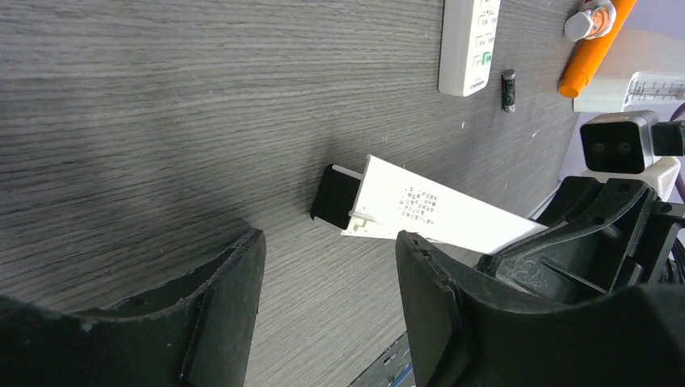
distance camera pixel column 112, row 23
Around 9.1cm
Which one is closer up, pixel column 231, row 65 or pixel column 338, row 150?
Pixel column 231, row 65
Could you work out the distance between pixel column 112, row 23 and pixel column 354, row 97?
Around 10.3cm
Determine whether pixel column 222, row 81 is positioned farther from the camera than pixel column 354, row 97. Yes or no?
No
